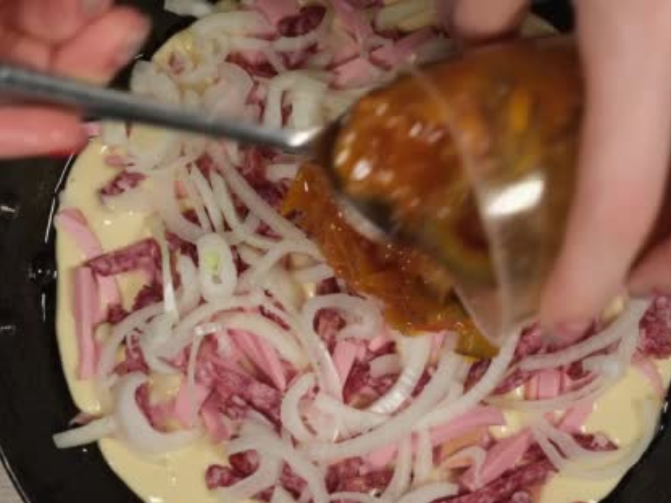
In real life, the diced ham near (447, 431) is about 5 cm long.
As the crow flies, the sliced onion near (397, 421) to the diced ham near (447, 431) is 2 cm.
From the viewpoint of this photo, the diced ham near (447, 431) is 43 cm away.
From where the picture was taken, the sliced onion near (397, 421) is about 43 cm away.
